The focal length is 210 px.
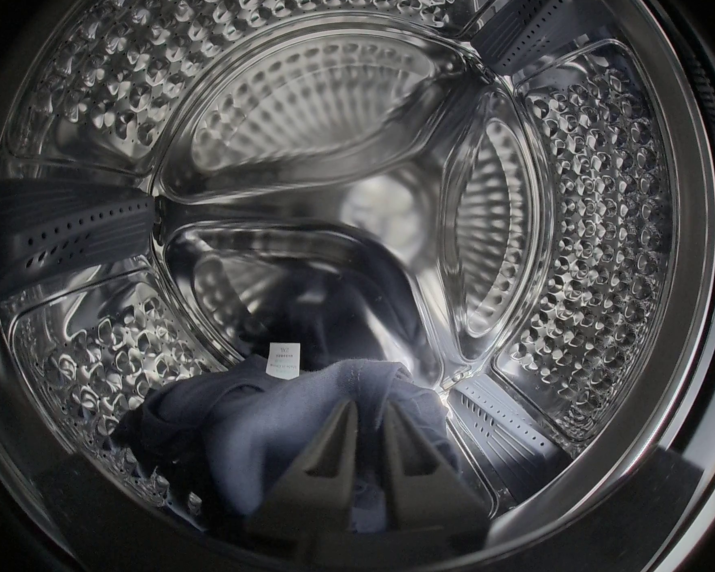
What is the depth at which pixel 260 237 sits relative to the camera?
0.194 meters

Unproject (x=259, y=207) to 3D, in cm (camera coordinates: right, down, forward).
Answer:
(-9.4, -7.6, 18.5)

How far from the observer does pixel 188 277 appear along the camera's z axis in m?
0.190

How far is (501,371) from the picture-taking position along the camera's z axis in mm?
252

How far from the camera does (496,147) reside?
0.702 feet

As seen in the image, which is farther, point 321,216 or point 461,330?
point 461,330

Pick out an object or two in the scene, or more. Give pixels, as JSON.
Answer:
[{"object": "navy garment", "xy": [243, 429]}, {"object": "drum", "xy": [315, 99]}]

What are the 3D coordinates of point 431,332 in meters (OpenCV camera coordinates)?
(0.088, 0.056, 0.239)

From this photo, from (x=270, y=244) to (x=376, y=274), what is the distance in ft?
0.364

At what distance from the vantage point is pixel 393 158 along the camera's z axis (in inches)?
7.13

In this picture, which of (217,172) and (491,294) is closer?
(217,172)

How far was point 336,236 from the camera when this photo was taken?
0.198 m

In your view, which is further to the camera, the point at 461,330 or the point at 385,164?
the point at 461,330

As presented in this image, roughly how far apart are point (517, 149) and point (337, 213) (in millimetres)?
281

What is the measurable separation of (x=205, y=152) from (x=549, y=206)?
0.441 metres

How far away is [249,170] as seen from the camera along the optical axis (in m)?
0.177

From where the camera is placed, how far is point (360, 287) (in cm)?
22.1

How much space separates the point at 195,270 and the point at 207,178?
0.097 metres
